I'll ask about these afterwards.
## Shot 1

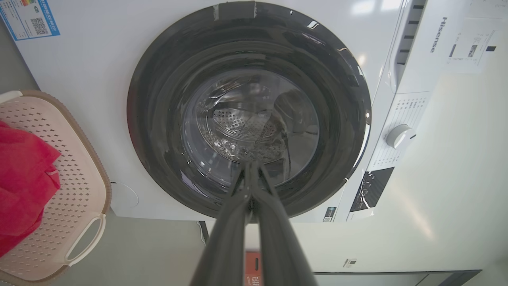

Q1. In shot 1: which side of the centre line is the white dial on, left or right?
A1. Right.

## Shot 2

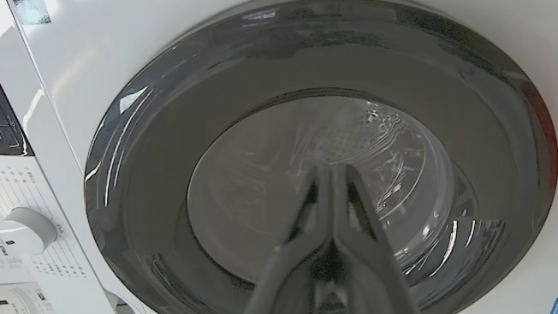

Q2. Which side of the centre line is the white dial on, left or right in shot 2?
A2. Left.

